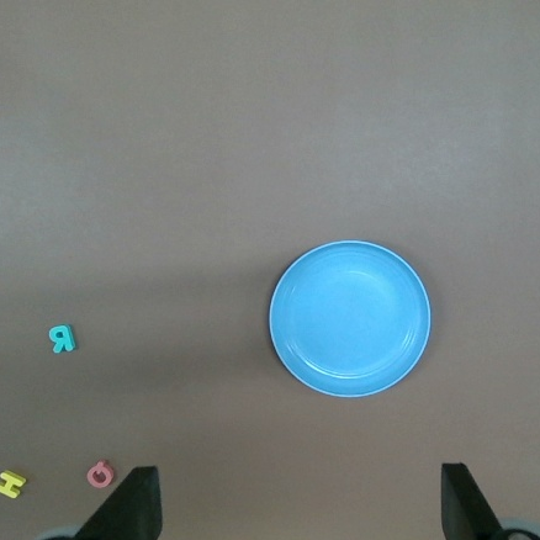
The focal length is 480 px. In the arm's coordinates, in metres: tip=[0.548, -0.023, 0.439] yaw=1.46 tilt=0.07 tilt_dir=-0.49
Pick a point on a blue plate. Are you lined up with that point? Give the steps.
Blue plate: pixel (350, 318)
Going straight down, the gripper lands at: (329, 282)
Error right in the picture: about 0.025 m
Error up in the picture: about -0.045 m
Picture right, in the arm's axes = (cos(yaw), sin(yaw)) = (cos(1.46), sin(1.46)) = (0.111, 0.994)
Picture up, in the arm's axes = (-sin(yaw), cos(yaw)) = (-0.994, 0.111)
Move = error right * picture right + error up * picture up = 0.025 * (0.111, 0.994) + (-0.045) * (-0.994, 0.111) = (0.048, 0.020) m
New position = tip + move = (0.548, -0.023) + (0.048, 0.020) = (0.596, -0.003) m
Length of the move = sqrt(0.048^2 + 0.020^2) = 0.052 m
Lined up (within 0.02 m)? 0.052 >= 0.02, so no
